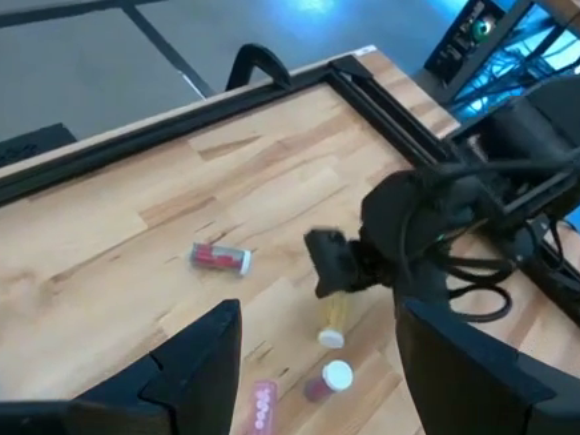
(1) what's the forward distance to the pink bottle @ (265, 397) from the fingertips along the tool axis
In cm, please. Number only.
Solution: 24.3
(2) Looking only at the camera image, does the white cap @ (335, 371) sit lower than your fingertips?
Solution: Yes.
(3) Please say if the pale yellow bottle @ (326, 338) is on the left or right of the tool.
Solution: right
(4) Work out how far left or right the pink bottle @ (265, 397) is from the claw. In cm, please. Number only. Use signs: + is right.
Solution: -2.5
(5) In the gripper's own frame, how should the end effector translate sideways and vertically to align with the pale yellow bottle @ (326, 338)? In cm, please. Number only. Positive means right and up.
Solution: 4.1, -20.6
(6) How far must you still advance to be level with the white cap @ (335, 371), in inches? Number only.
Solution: 9.2
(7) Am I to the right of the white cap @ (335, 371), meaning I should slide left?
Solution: No.
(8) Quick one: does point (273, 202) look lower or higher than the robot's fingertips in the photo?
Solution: Higher.
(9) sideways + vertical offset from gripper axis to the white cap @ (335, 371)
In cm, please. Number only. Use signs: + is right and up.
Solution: 4.0, -18.9
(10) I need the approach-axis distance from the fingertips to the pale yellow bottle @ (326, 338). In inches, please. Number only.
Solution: 12.5
